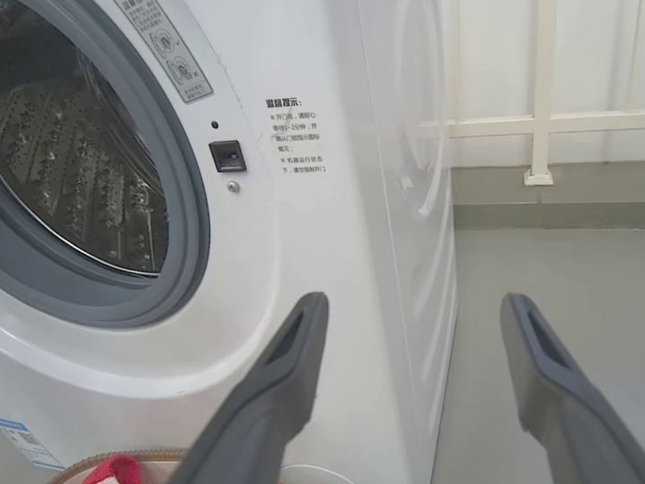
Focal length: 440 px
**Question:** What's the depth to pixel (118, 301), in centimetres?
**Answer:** 44.1 centimetres

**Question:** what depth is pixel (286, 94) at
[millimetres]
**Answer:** 246 millimetres

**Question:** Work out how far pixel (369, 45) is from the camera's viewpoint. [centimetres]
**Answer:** 27.2 centimetres

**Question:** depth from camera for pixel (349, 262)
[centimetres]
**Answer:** 29.0 centimetres

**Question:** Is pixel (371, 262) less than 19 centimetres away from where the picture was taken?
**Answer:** No

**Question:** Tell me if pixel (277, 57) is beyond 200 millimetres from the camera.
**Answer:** Yes

